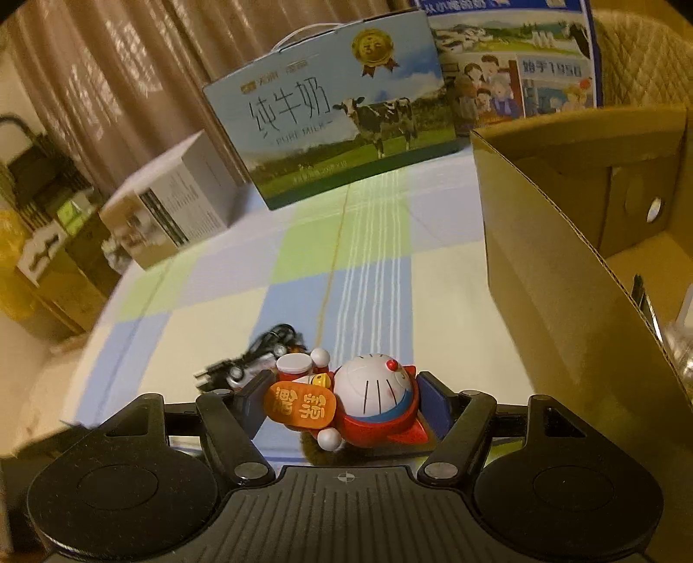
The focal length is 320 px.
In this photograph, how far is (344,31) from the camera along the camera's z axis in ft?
0.850

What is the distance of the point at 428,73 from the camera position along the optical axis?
296 mm

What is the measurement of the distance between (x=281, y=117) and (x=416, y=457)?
0.364 meters

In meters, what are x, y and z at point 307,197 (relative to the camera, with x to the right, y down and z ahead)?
(-0.050, -0.137, 0.415)

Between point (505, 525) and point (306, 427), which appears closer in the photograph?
point (505, 525)

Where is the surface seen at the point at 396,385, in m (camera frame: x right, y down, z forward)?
(0.019, 0.032, 0.118)

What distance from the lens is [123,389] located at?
0.303 meters

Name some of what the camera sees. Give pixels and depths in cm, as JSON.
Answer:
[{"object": "bench", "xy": [373, 243], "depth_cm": 31.1}, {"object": "cardboard box", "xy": [559, 277], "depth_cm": 9.7}, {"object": "cat figurine", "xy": [347, 403], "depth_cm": 11.7}]

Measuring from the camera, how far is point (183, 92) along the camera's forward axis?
1039 millimetres

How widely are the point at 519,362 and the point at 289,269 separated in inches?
9.19

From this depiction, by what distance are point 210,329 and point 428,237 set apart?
234 millimetres

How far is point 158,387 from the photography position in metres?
0.285

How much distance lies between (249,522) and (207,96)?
405mm

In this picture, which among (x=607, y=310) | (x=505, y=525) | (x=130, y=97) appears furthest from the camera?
(x=130, y=97)

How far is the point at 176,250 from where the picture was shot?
0.453 meters

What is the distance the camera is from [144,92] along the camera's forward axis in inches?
39.19

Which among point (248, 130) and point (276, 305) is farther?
point (248, 130)

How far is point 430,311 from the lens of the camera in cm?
23.7
